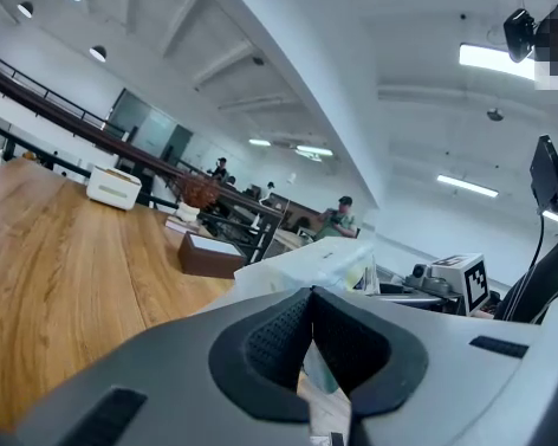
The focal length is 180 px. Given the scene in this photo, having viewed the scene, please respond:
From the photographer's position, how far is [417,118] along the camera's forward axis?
2.330 m

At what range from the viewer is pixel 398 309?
7.2cm

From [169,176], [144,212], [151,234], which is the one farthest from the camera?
[169,176]

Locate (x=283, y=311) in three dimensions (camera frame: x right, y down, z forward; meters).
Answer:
(0.001, 0.043, 0.084)

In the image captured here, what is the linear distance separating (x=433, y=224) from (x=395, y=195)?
1282 millimetres

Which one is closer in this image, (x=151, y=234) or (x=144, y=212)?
(x=151, y=234)

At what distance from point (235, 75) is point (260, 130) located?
107.39 inches

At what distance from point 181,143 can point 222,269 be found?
6893 millimetres

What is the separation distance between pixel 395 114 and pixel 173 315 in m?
3.952

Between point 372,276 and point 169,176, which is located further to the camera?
point 169,176

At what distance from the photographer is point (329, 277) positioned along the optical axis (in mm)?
127

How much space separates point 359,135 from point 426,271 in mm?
2818

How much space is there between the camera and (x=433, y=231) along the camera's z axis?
3.516m

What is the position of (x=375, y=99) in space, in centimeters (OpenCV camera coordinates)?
(159.6, -208.6, 232.3)

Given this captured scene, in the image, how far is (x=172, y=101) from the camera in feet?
15.583

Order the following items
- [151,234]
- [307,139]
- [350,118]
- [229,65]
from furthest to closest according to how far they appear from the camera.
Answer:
[307,139]
[229,65]
[350,118]
[151,234]

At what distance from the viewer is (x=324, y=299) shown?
0.307 ft

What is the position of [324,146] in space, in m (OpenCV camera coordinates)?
(1.293, -2.233, 4.758)

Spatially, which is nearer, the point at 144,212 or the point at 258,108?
the point at 144,212

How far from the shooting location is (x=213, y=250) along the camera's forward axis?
60.3cm

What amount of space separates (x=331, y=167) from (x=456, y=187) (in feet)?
12.272

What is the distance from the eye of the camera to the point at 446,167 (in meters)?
2.925

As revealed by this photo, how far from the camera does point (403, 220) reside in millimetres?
4036
